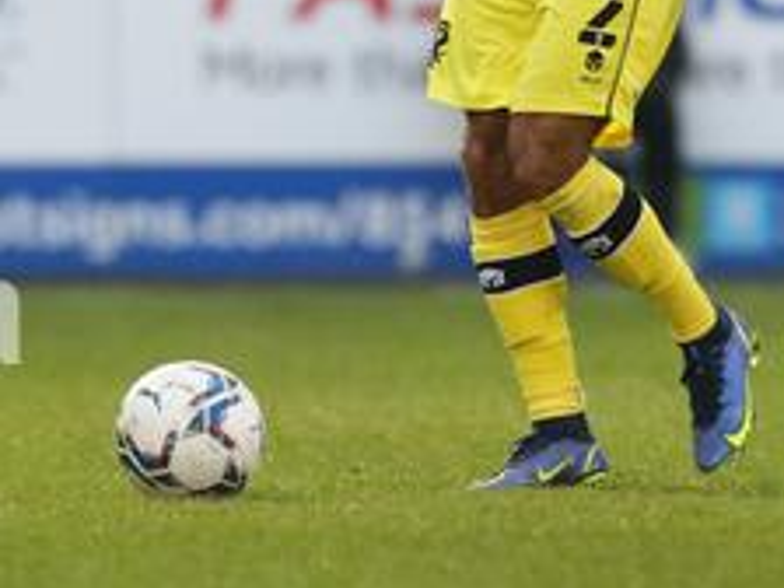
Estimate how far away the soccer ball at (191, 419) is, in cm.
931.2
